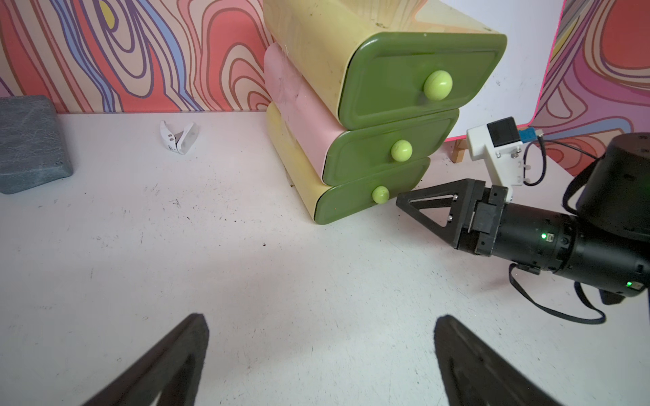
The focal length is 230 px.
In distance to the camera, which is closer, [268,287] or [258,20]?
[268,287]

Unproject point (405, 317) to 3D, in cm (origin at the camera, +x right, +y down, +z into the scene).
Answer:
(9.3, 13.1, 26.8)

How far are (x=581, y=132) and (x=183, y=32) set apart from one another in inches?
34.84

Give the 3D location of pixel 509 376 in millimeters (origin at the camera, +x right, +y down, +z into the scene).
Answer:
(52, 47, 65)

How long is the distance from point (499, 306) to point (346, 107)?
0.311 meters

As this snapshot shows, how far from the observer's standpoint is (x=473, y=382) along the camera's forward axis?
7.7 cm

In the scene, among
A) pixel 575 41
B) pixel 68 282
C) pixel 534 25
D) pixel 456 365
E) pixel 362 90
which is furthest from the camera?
pixel 575 41

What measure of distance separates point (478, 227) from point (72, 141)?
1.831 feet

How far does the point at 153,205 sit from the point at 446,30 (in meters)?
0.377

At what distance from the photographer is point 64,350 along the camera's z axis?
202 millimetres

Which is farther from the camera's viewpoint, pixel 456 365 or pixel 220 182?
pixel 220 182

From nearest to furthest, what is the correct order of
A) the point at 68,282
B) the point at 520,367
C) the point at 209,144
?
the point at 68,282 → the point at 520,367 → the point at 209,144

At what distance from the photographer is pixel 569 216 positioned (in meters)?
0.215

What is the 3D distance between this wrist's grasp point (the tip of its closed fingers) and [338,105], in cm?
15.2

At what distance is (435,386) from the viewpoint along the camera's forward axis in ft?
0.760

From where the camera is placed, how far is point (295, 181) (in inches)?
12.85

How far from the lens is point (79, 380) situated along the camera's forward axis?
0.192 metres

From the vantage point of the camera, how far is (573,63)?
55.1 centimetres

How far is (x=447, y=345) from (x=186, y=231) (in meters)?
0.301

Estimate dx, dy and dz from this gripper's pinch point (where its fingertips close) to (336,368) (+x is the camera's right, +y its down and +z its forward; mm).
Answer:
(10, 108, 132)

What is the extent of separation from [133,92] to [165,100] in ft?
0.157

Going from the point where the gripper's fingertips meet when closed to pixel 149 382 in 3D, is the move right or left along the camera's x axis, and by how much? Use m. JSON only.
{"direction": "left", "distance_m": 0.049}

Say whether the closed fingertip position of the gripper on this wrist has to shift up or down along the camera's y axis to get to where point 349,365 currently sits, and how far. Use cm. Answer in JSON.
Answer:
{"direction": "down", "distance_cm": 10.8}

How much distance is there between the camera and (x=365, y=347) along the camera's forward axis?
0.796ft

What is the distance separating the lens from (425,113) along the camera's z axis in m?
0.248

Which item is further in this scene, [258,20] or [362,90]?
[258,20]

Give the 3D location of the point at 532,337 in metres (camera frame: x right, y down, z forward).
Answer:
(0.252, 0.159, 0.277)
